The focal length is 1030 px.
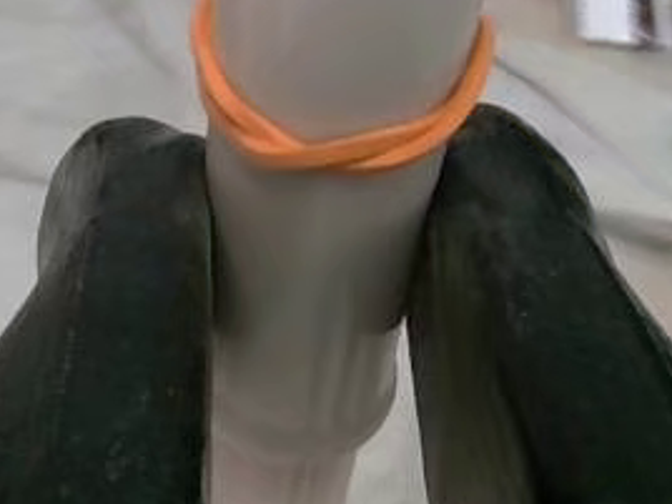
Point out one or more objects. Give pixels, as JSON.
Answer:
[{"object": "orange rubber band", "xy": [337, 146]}]

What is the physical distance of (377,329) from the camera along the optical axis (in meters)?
0.10

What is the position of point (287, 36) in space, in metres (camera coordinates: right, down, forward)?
(-0.003, -0.015, 0.068)

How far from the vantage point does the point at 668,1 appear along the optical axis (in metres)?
1.42

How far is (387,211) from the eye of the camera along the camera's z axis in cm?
8.2

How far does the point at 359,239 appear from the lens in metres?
0.08

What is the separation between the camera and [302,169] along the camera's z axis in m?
0.08

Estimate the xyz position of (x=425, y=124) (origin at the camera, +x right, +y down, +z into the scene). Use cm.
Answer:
(0.6, -0.9, 7.5)

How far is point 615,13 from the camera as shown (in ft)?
4.36

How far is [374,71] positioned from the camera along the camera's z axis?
0.07 metres

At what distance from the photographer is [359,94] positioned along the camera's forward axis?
0.07 meters
